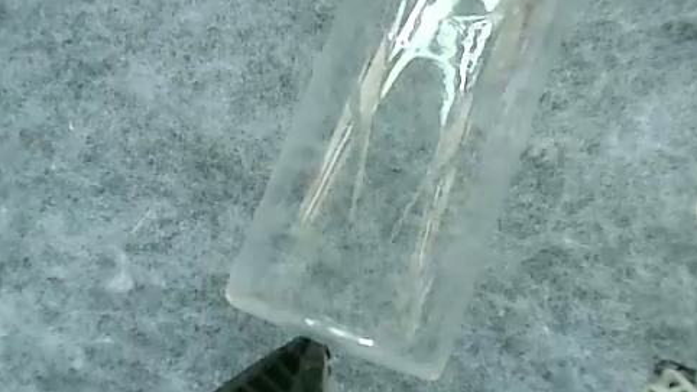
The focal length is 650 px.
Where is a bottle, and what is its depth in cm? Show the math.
Location: (420, 123)
Edges: (312, 72), (521, 156)
Apparent span = √((521 - 312)² + (156 - 72)²) = 225 px
Real span ≈ 5.0 cm
Depth = focal length · real span / apparent span = 650 · 5.0 / 225 = 14.4 cm
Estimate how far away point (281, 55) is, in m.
0.147
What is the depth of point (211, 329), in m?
0.140
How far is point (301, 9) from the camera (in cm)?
14.8
